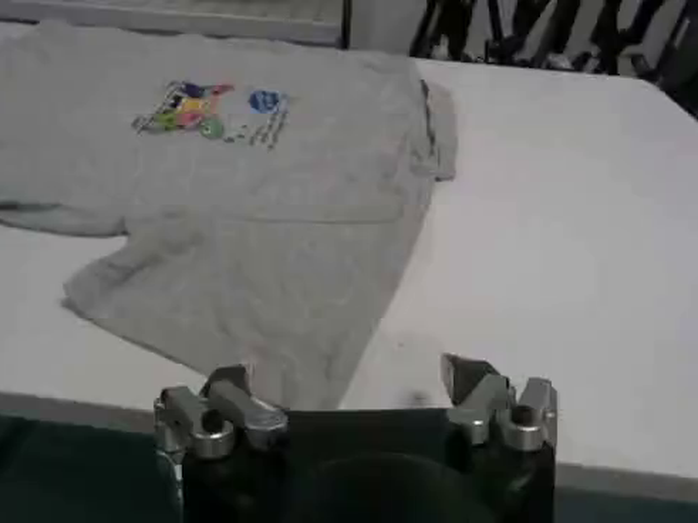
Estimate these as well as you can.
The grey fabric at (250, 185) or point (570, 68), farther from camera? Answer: point (570, 68)
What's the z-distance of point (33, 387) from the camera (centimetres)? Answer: 24.5 centimetres
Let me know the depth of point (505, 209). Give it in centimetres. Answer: 39.8 centimetres
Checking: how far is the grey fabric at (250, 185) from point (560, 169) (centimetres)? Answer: 29.3 centimetres
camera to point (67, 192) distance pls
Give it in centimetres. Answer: 36.8 centimetres
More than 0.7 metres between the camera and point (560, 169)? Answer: nope
